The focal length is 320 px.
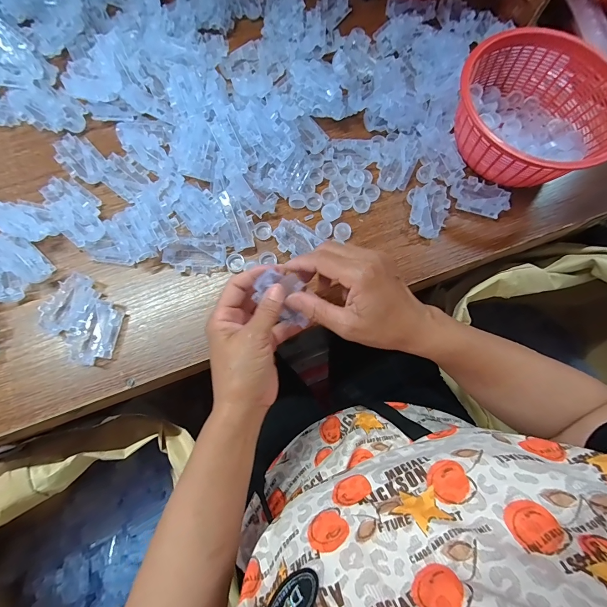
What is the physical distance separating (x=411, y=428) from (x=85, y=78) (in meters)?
0.571

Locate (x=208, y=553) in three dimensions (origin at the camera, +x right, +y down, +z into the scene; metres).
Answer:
(-0.077, 0.203, 0.258)

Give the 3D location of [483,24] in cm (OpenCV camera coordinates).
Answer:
(26.3, -41.0, 46.6)

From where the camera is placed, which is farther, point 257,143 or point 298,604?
point 257,143

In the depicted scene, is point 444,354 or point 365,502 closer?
point 365,502

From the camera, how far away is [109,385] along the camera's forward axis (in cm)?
33.2

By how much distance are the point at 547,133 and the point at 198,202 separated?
1.477ft

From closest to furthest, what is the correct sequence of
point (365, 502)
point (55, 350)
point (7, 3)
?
point (365, 502)
point (55, 350)
point (7, 3)

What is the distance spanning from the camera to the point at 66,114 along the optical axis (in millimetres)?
403

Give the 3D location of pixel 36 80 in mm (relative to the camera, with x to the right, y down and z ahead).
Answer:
(-343, -286, 408)

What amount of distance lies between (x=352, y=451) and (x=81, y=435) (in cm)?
34.1

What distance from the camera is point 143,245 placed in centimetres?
34.2

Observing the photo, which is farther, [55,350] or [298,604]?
[55,350]

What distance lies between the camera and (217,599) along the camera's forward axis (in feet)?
0.851

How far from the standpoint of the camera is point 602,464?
8.97 inches

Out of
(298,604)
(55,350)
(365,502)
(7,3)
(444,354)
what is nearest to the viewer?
(298,604)

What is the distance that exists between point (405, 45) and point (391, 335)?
1.411 ft

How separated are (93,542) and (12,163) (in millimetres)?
608

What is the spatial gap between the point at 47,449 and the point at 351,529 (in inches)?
15.18

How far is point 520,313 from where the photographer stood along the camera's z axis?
2.889ft

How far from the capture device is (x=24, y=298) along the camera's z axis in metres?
0.350

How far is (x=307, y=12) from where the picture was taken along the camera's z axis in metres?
0.441

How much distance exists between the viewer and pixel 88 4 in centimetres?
44.2
